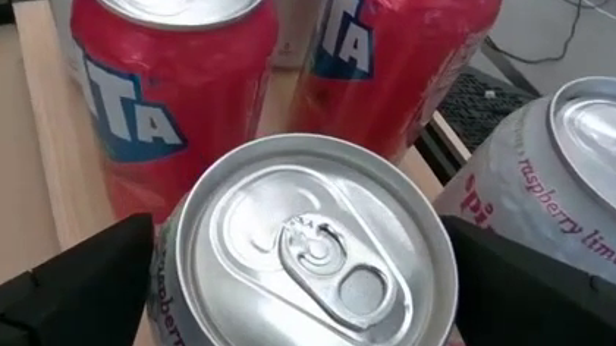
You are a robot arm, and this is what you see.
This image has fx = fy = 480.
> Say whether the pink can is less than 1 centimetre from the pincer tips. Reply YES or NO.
NO.
